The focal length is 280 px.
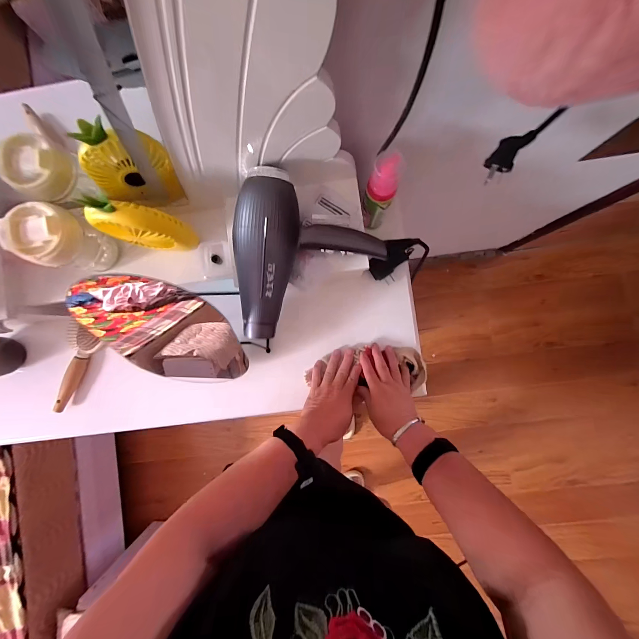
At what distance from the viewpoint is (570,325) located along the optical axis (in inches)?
38.01

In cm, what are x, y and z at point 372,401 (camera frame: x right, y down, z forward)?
(9.0, 13.9, 47.7)

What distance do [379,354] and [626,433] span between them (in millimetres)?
944

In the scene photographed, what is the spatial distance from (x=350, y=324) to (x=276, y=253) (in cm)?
23.8

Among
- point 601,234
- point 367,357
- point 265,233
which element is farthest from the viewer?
point 601,234

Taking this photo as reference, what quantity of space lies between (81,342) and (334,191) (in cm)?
52.7

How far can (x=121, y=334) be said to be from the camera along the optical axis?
122.0 cm

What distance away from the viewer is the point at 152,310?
1479mm

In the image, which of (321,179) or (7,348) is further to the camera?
(7,348)

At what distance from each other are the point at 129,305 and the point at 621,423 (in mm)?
2057

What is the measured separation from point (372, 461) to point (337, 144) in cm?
109.5

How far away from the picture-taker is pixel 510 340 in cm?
105.3

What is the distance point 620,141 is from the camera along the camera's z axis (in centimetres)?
85.6

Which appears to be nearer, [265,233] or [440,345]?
[265,233]

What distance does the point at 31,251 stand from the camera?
33.1cm

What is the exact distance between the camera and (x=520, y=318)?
3.421 feet

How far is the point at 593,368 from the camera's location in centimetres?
91.9

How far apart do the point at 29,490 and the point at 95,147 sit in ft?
3.45

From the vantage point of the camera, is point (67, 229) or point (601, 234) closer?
point (67, 229)

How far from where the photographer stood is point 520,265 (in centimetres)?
101.5

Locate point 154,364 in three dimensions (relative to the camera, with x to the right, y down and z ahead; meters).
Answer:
(-0.718, 0.196, 1.223)

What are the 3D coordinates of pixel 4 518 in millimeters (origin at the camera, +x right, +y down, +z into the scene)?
(-867, 547, 773)

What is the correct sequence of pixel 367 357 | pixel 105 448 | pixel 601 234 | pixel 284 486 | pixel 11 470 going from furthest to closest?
pixel 105 448, pixel 601 234, pixel 11 470, pixel 367 357, pixel 284 486
